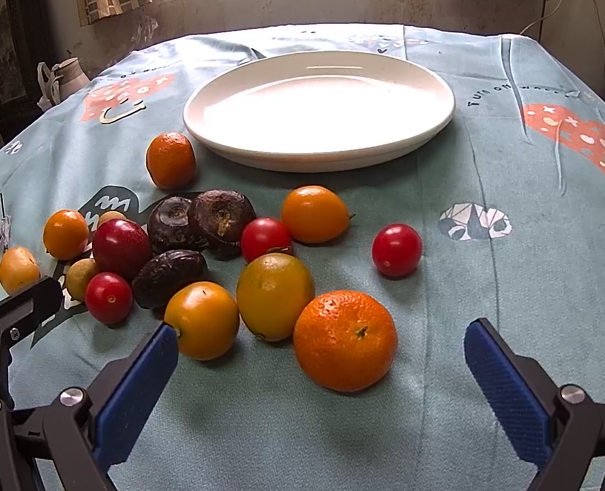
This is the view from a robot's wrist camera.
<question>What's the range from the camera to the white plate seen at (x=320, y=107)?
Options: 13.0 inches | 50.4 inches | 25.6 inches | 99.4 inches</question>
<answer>13.0 inches</answer>
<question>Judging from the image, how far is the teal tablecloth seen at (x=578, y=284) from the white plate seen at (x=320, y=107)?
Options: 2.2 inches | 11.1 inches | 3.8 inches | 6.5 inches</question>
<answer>11.1 inches</answer>
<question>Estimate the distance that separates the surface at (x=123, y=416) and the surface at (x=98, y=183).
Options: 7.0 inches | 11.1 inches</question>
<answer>11.1 inches</answer>
